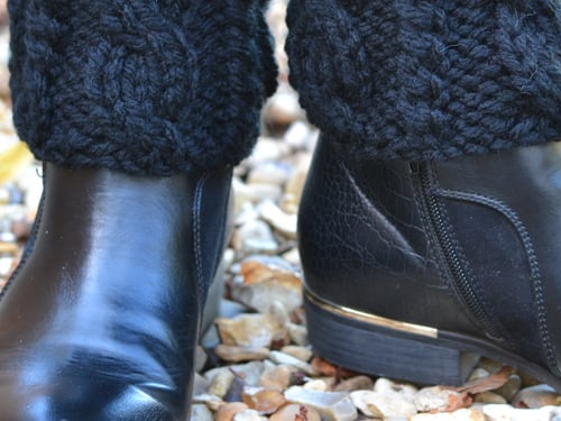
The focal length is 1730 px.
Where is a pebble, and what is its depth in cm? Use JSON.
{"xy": [251, 333], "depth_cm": 79.0}
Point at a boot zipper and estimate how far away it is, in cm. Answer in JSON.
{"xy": [452, 249], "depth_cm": 71.7}
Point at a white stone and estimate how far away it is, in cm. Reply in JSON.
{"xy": [383, 403], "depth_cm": 72.9}
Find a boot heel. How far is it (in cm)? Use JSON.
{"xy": [383, 346], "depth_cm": 74.9}
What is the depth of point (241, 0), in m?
0.73
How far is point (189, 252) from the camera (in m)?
0.73
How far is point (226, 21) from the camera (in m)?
0.73
